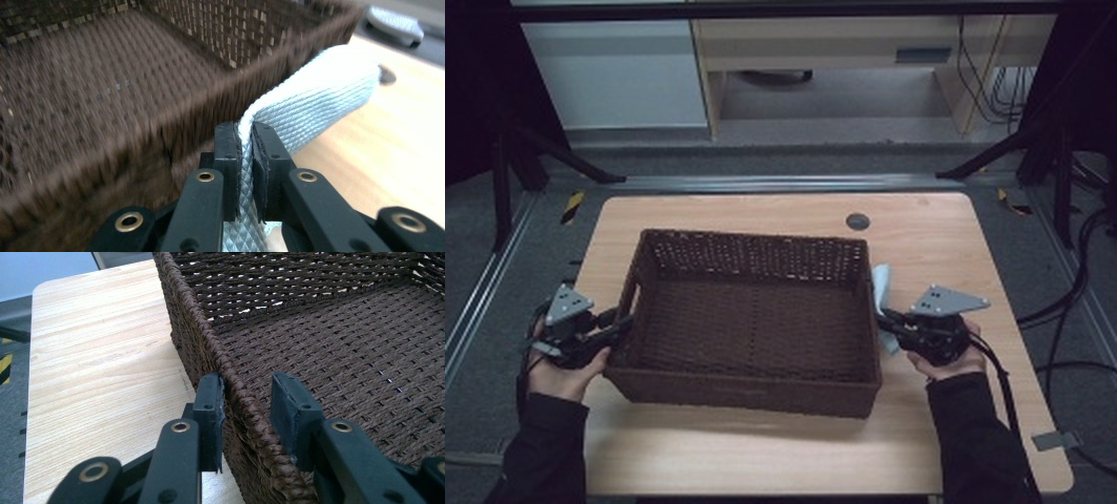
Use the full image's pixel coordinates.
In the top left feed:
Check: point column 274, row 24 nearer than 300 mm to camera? Yes
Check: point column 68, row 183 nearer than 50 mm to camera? No
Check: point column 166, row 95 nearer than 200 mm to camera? No
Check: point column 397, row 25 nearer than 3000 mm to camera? Yes
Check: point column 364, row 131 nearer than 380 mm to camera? Yes
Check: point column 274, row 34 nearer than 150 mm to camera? No
